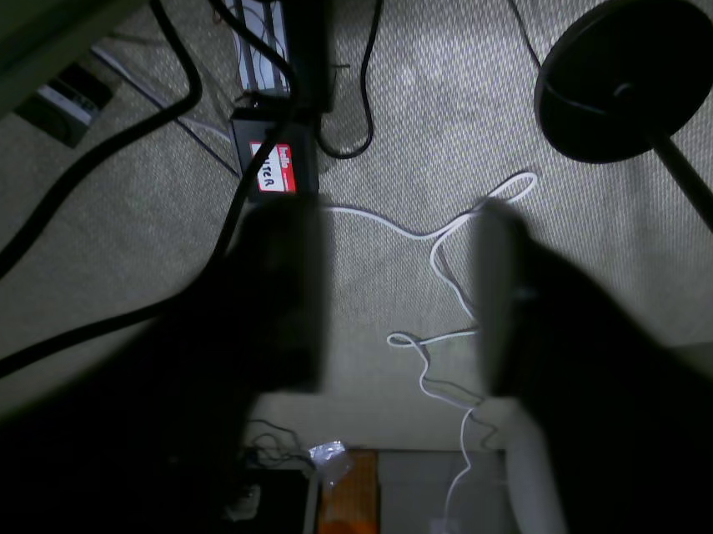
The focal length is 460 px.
The camera is separated from the spot at (495, 442) by 55.6 in.
The distance between the lens and the spot at (273, 23) is 20.1 in.
In the real scene, the spot at (419, 476) and the spot at (479, 33) are separated by 55.1 in, point to point.
Straight-line distance, the spot at (477, 59) to the spot at (471, 153): 5.5 in.
